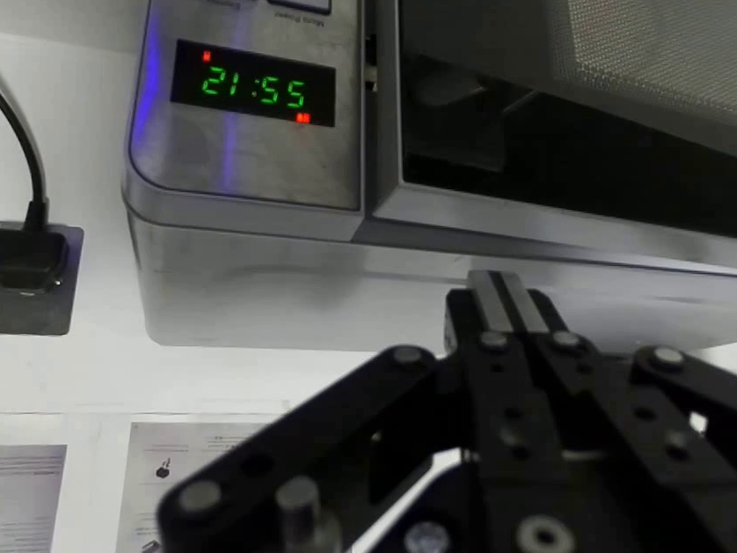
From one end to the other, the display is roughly 5 centimetres.
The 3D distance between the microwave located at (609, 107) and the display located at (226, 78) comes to 14 centimetres.
